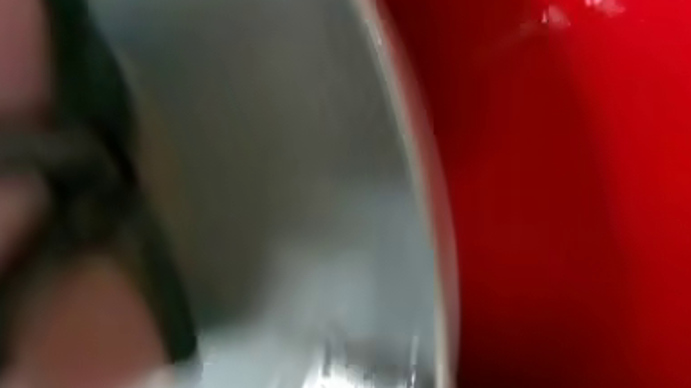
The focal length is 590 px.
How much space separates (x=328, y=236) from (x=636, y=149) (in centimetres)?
5.0

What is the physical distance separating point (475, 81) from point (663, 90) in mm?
25

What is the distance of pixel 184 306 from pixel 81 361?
20 mm

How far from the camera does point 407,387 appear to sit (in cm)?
9.3

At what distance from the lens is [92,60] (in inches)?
4.13

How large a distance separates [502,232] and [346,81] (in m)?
0.033

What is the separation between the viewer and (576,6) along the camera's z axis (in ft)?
0.243

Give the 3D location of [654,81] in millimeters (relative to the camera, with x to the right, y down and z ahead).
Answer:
(39, -14, 70)

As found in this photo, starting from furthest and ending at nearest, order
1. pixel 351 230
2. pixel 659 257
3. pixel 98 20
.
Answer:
pixel 98 20 → pixel 351 230 → pixel 659 257

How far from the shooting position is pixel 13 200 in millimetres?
97

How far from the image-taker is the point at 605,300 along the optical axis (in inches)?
3.02

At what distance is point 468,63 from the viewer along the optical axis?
0.084 meters

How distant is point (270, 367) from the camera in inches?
4.34

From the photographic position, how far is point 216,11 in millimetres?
103

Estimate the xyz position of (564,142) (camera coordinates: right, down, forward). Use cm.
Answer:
(3.0, -0.7, 7.7)

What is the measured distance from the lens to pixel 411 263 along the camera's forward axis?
9.0 cm

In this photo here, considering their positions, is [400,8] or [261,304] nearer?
[400,8]

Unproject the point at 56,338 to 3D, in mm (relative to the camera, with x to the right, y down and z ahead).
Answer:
(-48, 24, 103)

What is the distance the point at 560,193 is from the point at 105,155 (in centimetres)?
7.5

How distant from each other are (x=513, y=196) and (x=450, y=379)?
0.031m

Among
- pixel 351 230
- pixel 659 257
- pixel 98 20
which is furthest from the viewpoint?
pixel 98 20

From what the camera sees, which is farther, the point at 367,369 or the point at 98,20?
the point at 98,20

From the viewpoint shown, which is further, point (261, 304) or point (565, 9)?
point (261, 304)
